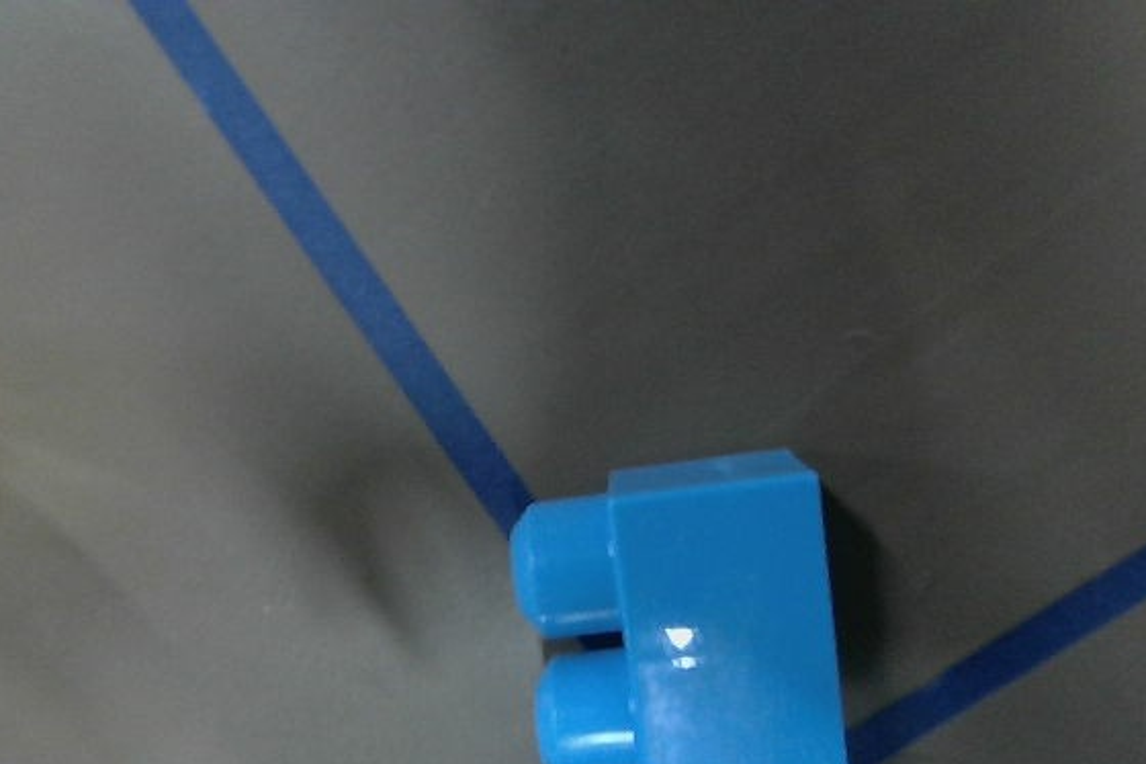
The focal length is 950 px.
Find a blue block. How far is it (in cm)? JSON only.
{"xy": [692, 738], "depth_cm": 17.6}
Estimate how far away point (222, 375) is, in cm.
20.2
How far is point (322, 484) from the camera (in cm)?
20.5
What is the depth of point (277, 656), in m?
0.213
